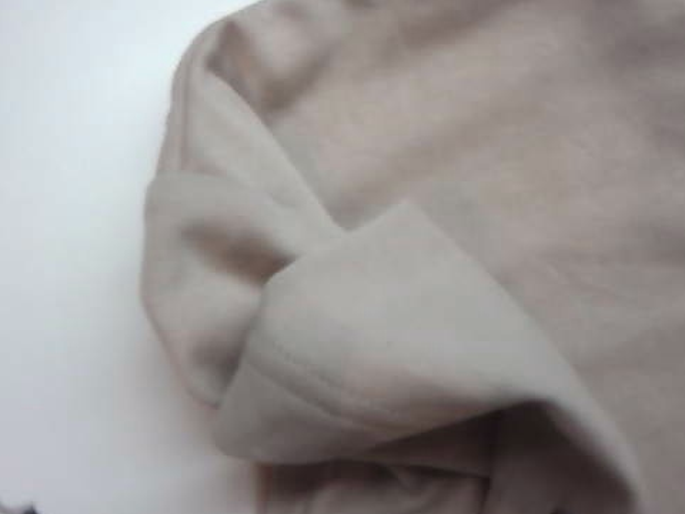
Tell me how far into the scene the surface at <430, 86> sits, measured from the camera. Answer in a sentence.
Its depth is about 18.6cm.

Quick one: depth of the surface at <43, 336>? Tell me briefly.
Maybe 16.9cm.

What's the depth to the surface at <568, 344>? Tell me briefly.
Maybe 18.2cm.

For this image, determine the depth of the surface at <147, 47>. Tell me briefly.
18.2cm or so.

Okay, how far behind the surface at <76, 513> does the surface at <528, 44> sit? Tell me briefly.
About 2.7cm further away.

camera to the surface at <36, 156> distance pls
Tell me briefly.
17.5cm.

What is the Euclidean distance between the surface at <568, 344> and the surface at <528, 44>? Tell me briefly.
Just about 8.8cm.

